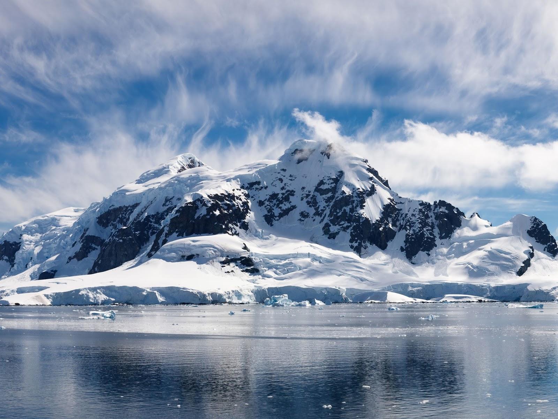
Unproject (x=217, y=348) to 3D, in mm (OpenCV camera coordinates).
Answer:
(-5101, 11480, 47312)

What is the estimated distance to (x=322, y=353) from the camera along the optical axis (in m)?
44.2

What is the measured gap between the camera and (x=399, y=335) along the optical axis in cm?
5909

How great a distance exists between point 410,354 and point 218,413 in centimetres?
2257

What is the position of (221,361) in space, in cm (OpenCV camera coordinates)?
(-397, 1053, 3972)

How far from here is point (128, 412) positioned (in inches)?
983

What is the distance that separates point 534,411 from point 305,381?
12085 mm

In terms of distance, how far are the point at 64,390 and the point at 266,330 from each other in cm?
3820

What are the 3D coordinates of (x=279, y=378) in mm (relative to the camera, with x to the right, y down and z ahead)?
(50, 9702, 32969)

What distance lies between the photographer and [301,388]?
98.7 feet

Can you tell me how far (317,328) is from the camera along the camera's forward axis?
227ft

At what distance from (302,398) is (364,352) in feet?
59.2

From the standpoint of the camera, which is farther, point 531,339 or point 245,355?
point 531,339

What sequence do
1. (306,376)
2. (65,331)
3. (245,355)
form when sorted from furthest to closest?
(65,331)
(245,355)
(306,376)

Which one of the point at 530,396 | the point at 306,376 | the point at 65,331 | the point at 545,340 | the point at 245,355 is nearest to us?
the point at 530,396

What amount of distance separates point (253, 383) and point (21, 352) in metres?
23.4

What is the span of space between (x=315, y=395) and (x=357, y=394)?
84.6 inches

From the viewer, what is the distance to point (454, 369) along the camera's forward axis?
36.2 meters

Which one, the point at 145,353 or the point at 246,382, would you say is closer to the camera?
the point at 246,382

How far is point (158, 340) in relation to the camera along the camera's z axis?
54.3 metres

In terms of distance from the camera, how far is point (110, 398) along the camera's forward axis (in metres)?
27.8

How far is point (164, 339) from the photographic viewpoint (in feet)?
180
